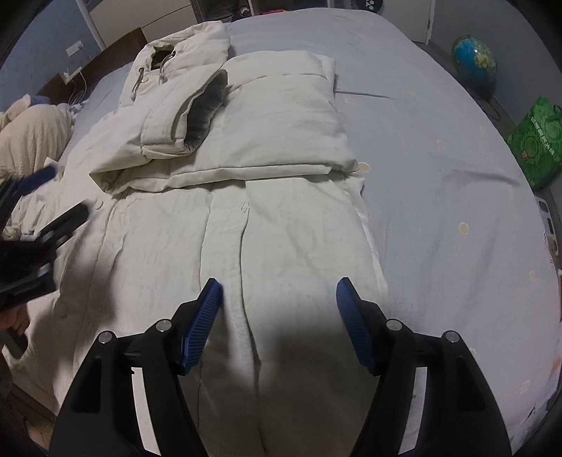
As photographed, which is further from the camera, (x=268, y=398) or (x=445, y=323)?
(x=445, y=323)

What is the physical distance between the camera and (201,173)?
17.1cm

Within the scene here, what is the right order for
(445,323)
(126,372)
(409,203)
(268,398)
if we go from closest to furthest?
(126,372) < (268,398) < (445,323) < (409,203)

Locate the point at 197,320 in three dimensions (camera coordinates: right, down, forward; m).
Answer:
(-0.037, 0.041, 0.084)

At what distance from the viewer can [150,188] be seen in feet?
0.61

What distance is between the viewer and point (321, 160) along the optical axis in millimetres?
159

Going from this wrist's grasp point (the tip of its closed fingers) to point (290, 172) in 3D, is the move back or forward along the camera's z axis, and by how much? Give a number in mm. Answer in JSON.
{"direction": "forward", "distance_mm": 36}

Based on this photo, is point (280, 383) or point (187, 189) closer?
point (280, 383)

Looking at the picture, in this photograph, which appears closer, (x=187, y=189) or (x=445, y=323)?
(x=445, y=323)

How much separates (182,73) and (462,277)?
47.8cm

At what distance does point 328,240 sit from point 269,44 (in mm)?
541

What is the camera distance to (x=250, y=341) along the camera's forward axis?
0.12 meters

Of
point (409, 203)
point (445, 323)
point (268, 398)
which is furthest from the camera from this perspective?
point (409, 203)

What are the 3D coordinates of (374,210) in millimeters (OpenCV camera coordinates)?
(83, -15, 175)

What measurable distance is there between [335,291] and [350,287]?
0.02 m

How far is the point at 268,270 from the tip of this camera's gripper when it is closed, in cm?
1.4

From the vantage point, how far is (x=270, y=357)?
111 millimetres

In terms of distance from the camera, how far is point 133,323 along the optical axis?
0.431 feet

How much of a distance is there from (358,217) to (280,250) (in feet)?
0.21

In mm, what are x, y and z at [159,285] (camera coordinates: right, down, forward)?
(-93, 45, 144)

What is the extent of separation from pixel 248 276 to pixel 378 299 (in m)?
0.09

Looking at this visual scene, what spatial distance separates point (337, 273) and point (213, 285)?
77 mm

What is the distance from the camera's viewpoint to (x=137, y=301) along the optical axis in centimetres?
14.0

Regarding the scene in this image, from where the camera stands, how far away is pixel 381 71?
281mm

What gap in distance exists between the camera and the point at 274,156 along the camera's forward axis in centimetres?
16.3

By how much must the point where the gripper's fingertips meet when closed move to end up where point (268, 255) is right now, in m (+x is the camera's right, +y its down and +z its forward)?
(-0.009, -0.019, 0.012)

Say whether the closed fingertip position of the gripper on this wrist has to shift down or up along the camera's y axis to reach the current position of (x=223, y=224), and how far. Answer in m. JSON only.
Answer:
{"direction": "up", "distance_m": 0.039}
